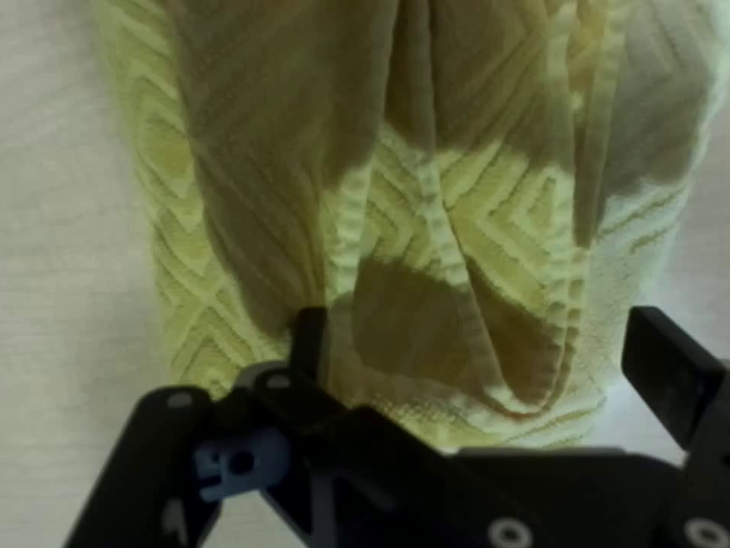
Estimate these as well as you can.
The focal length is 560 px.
Quick one: pixel (369, 139) nearer the lens than pixel (94, 100)? Yes.
Tell me if pixel (328, 511) is farther away than pixel (632, 275). No.
Need the farther of pixel (117, 25) and pixel (21, 517) from the camera. Pixel (21, 517).
